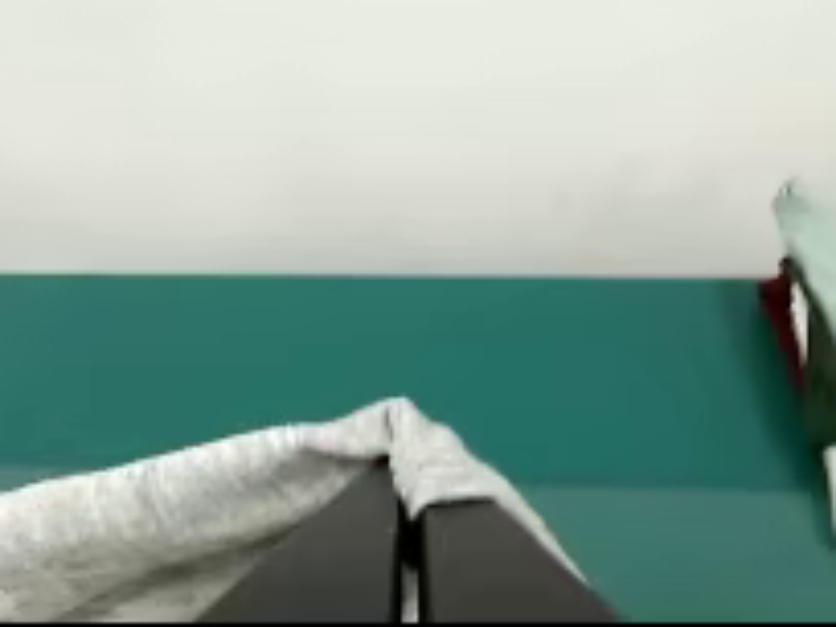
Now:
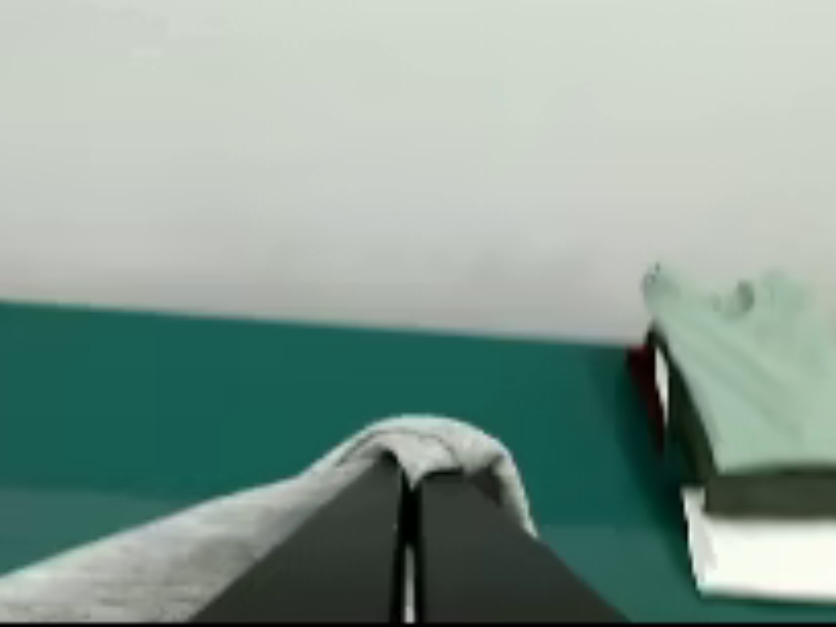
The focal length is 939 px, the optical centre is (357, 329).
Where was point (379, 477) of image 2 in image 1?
on the gripper
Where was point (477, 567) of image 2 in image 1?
on the gripper
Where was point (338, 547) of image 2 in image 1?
on the gripper
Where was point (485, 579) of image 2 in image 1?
on the gripper
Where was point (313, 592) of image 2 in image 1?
on the gripper
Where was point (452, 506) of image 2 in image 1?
on the gripper
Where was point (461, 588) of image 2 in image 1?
on the gripper
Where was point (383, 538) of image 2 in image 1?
on the gripper
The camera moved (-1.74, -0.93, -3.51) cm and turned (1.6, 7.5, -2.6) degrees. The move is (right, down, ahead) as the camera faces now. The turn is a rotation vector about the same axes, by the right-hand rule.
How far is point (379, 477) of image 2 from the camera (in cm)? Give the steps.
In image 1: it moves with the camera, so can't triangulate
Depth by eye ≈ 14.9 cm
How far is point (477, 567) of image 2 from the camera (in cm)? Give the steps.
In image 1: it moves with the camera, so can't triangulate
Depth by eye ≈ 11.5 cm
